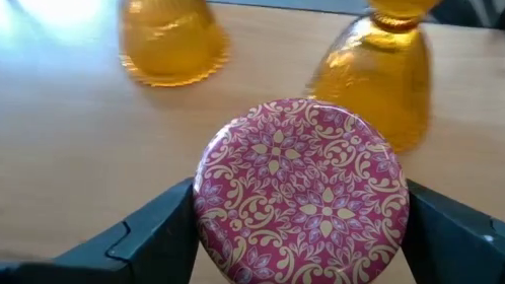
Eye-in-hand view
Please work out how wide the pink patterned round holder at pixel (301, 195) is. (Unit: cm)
5.7
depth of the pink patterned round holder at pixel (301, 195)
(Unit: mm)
88
